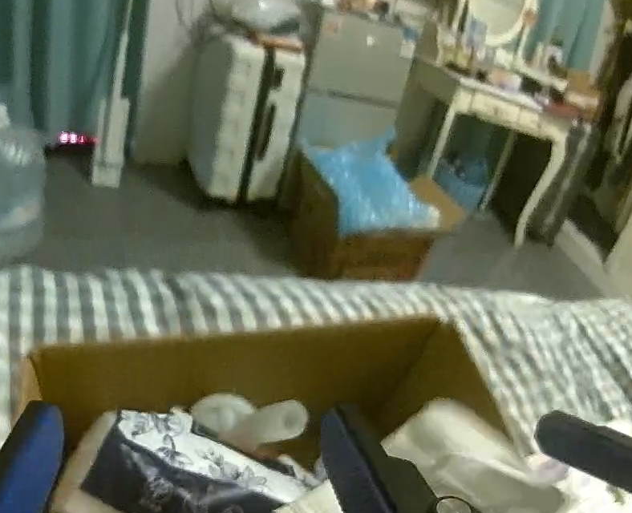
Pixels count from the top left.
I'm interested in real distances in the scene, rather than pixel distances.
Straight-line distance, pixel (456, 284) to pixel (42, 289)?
1.72 meters

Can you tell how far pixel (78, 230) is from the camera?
1.52 meters

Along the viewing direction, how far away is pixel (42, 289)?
0.33 meters

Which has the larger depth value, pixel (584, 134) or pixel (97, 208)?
pixel (584, 134)

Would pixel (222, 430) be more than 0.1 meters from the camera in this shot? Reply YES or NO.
YES

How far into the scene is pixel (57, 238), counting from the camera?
1.45 meters

